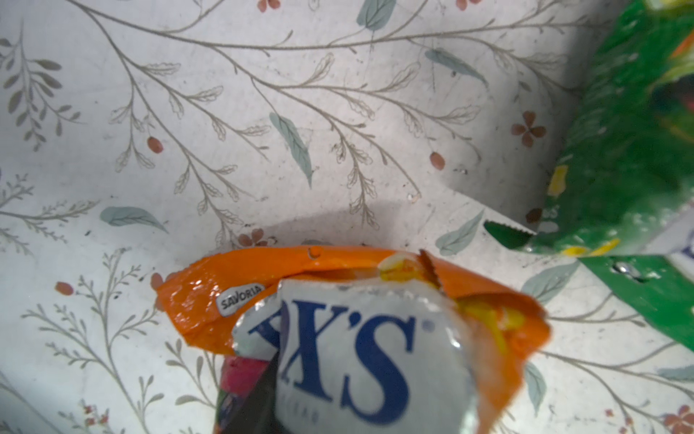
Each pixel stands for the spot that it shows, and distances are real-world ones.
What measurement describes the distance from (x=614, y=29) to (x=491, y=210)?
0.069 meters

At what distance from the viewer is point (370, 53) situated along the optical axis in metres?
0.108

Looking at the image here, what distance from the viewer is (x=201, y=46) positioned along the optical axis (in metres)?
0.109

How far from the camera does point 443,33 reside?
0.107 meters

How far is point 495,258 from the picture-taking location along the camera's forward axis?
0.111 m

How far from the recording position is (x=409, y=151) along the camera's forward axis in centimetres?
11.0

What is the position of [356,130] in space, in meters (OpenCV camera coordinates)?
(0.004, -0.037, 0.110)

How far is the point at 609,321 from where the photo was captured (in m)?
0.112

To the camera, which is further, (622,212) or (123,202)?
(123,202)

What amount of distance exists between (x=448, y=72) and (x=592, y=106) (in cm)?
5.3

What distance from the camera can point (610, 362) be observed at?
0.113 metres

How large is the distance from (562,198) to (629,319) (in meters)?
0.078

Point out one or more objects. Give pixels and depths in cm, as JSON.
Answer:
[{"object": "green-yellow packet", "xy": [619, 150], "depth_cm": 7.1}]

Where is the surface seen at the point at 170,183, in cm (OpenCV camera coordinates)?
(-8.2, -1.5, 11.3)

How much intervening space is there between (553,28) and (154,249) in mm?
202

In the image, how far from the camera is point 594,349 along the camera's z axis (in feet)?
0.369

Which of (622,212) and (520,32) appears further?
(520,32)
